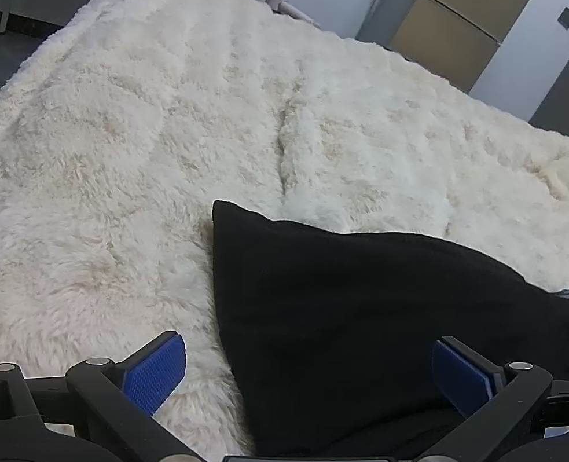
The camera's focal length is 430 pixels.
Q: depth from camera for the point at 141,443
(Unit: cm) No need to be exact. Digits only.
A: 7
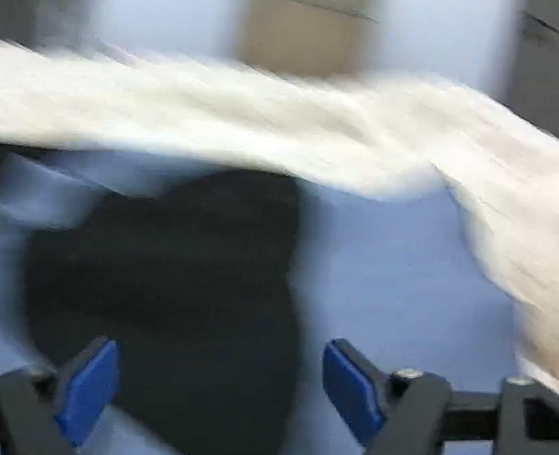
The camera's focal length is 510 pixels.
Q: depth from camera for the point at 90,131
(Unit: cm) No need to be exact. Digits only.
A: 48
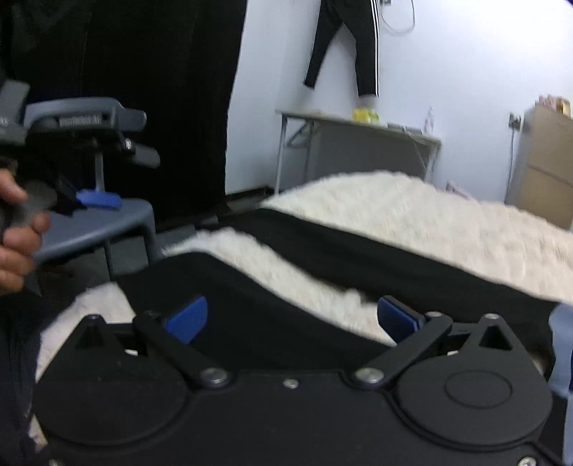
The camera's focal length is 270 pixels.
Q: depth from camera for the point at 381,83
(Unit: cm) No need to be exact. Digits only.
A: 147
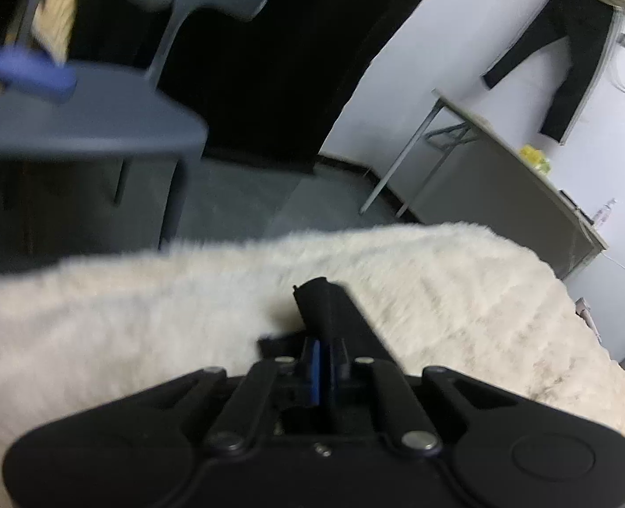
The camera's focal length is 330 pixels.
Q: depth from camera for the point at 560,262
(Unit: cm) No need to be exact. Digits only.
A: 109
